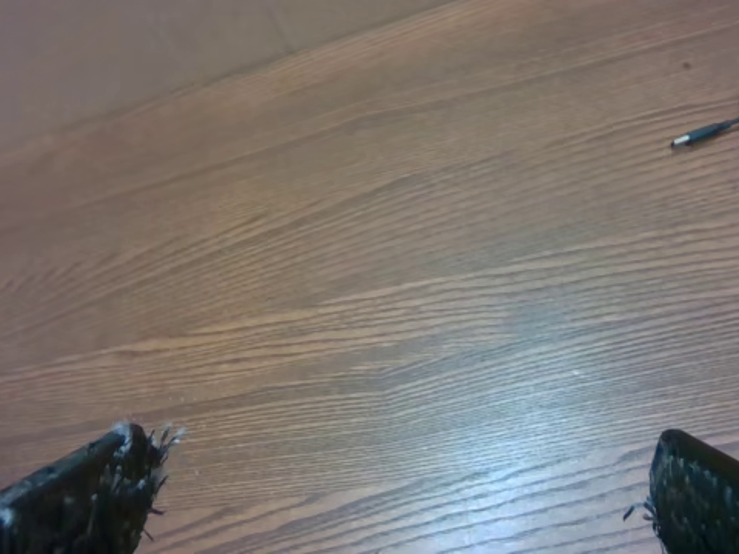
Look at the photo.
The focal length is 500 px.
camera range to the surface at x=353, y=111 (cm): 57
distance from camera to the surface at x=411, y=437 (cm): 38
the surface at x=384, y=159 depth value (cm): 52
the surface at x=639, y=485 z-depth (cm): 31
the surface at x=692, y=160 distance to camera (cm): 40
range to the surface at x=722, y=342 (cm): 33
